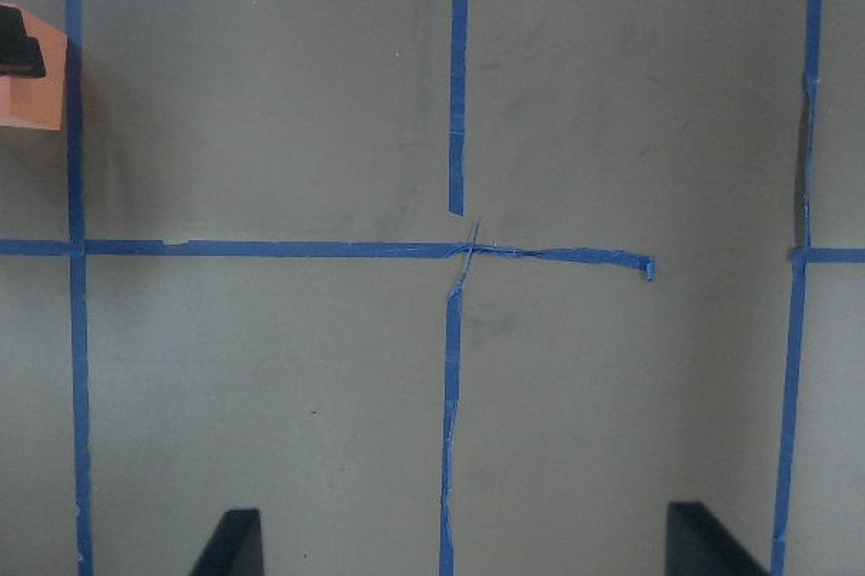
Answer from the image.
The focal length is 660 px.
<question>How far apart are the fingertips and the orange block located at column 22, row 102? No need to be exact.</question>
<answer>The fingertips are 14 in from the orange block located at column 22, row 102.</answer>
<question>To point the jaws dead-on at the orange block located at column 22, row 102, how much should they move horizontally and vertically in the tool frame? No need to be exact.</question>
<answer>Aligning the claw with the orange block located at column 22, row 102 in the gripper's own frame takes 9 in to the left and 5 in up.</answer>
